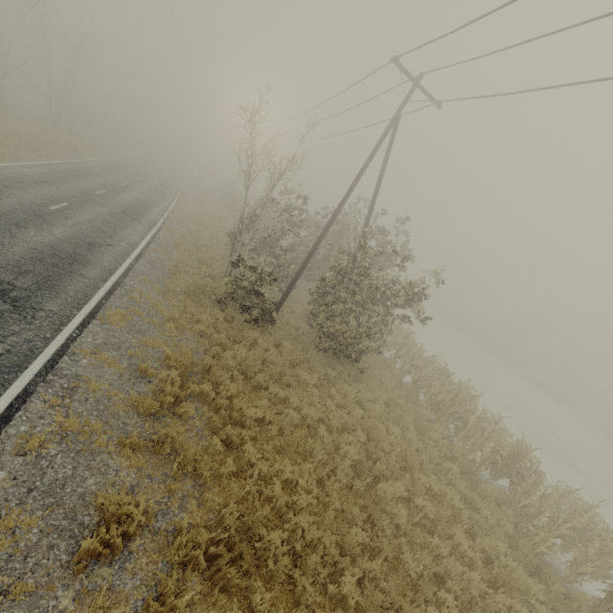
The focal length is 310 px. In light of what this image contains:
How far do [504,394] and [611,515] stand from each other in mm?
12463

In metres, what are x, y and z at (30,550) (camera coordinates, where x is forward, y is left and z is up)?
(4.00, 3.61, -3.18)

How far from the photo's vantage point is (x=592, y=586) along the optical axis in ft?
31.2

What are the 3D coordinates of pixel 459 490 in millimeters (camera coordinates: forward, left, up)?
(10141, -5054, -6100)

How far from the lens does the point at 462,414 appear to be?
1478 centimetres

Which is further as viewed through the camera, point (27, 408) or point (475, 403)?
point (475, 403)

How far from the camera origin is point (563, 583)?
28.1 ft

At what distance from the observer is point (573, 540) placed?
10016 mm

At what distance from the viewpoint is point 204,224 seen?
2531 cm

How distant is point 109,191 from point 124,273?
12.1 m

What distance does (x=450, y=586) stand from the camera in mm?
6492

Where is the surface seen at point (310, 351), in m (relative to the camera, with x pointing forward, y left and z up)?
(13.46, -0.19, -1.96)

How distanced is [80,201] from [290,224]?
10.8 meters

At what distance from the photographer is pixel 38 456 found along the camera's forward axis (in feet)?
16.4

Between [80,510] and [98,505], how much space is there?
611mm

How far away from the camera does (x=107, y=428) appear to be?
5988mm

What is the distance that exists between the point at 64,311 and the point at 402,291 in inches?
428

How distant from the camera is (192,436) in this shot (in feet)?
22.3

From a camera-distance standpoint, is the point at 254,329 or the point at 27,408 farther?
the point at 254,329

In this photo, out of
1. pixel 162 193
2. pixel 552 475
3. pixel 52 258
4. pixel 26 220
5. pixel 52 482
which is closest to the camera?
pixel 52 482

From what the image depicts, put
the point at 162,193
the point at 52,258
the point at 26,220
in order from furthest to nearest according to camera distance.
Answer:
the point at 162,193, the point at 26,220, the point at 52,258

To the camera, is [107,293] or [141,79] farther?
[141,79]
